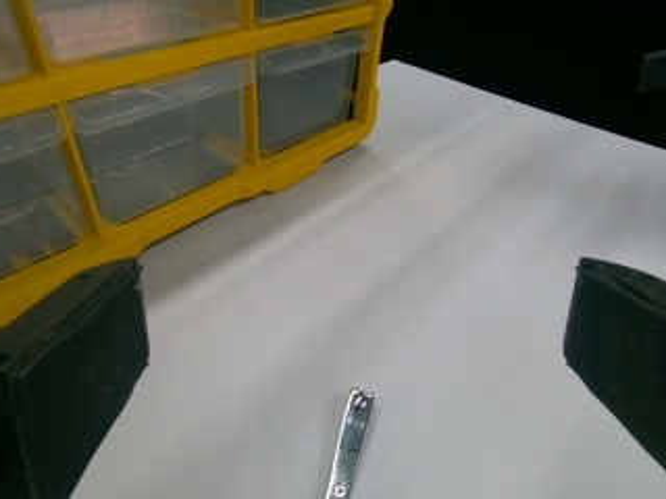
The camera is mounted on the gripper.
Depth difference? the spot at <327, 127> vs. the spot at <465, 431>.
Answer:
16.6 centimeters.
Depth difference? the spot at <652, 167> vs. the spot at <538, 410>.
Answer:
20.1 centimeters.
Depth difference? the spot at <477, 71> vs. the spot at <567, 225>.
Answer:
84.1 centimeters.
Under 10 centimeters from the camera, the spot at <490, 231>? Reply YES or NO.
Answer:
NO.
how far is the spot at <477, 71> from the spot at <465, 431> in real life
Answer:
116.5 centimeters.
